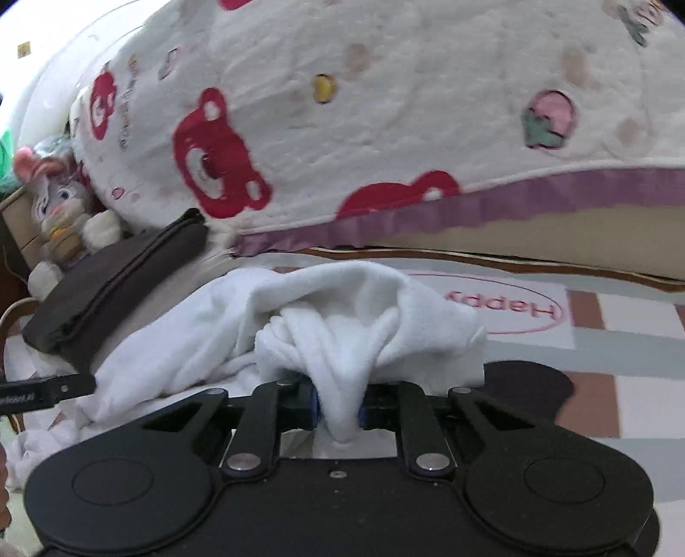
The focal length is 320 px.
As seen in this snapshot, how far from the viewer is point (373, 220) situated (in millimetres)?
453

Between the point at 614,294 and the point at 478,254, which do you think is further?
the point at 478,254

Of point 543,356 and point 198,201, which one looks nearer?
point 543,356

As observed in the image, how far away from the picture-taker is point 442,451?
0.058m

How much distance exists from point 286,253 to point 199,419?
47.5 cm

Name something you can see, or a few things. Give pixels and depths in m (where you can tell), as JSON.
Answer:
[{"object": "cream quilt", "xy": [407, 106], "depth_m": 0.343}, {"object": "plush rabbit", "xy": [58, 209]}, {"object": "white garment", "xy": [342, 325]}]

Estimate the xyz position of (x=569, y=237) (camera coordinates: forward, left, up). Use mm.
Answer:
(334, -287, 56)

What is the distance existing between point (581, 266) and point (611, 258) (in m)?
0.048

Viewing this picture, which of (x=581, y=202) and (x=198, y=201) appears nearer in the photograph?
(x=581, y=202)

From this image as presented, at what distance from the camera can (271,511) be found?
4.2 cm

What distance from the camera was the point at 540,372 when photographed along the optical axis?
0.247 meters

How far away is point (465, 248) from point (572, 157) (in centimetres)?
19.3

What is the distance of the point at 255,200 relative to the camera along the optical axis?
53.3cm

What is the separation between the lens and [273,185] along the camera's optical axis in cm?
49.9

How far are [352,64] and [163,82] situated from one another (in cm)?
38.4

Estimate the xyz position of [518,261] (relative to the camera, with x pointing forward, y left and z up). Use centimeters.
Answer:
(38.2, -23.2, 2.5)

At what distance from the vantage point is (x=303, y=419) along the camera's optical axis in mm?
86

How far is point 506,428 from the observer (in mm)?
69
